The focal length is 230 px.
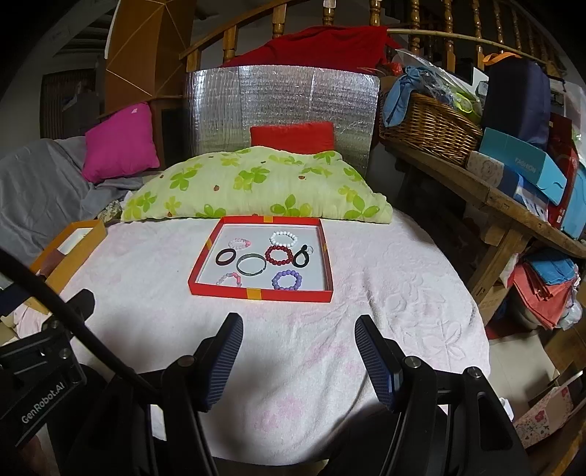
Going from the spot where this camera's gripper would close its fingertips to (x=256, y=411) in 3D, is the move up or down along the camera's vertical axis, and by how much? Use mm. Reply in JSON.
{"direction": "down", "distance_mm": 166}

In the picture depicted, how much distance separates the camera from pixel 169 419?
0.045m

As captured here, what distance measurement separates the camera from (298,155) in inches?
33.75

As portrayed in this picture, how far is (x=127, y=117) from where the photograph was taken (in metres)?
0.639

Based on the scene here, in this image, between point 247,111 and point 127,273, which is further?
point 247,111

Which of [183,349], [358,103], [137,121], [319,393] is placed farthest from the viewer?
[358,103]

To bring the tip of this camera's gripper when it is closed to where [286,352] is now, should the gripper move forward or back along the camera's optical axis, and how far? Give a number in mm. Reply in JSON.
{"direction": "forward", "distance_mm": 190}

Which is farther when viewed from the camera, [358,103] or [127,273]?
[358,103]

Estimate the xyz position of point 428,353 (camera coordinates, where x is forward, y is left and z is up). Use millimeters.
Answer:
(321, -231, -167)

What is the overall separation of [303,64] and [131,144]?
872mm

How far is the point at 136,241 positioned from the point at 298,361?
54.3 centimetres

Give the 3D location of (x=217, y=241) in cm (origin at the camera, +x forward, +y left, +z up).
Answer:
(52.7, 19.4, 4.0)

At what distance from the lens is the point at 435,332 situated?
0.355 metres

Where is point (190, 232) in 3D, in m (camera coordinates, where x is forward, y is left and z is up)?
(0.566, 0.292, 0.070)

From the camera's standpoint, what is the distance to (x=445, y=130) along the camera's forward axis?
569mm

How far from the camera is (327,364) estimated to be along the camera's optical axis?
12.05 inches

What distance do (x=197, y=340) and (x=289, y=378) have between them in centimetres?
15.7

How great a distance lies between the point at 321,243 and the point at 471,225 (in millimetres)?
673

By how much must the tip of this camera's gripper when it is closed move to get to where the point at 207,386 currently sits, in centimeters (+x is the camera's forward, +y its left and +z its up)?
(-6.3, 3.3, -0.9)

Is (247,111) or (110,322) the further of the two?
(247,111)

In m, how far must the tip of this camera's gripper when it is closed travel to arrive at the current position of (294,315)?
0.254

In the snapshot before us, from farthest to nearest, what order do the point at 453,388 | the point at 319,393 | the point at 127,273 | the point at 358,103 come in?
the point at 358,103 > the point at 127,273 > the point at 319,393 > the point at 453,388

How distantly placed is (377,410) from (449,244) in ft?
2.785

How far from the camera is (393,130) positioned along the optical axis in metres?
0.704

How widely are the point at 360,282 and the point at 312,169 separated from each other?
411mm

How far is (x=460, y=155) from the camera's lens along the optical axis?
598 mm

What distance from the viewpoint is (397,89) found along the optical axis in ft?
1.850
